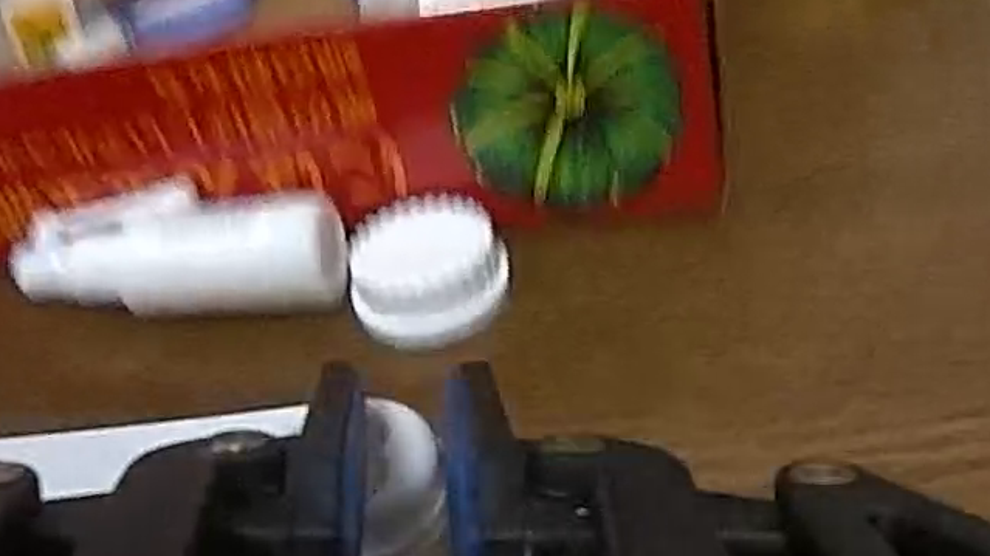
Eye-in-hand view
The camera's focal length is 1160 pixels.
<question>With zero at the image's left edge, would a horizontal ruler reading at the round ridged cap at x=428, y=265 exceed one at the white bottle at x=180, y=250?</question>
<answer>yes</answer>
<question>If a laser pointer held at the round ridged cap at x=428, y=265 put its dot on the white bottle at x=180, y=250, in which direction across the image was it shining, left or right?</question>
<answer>left</answer>
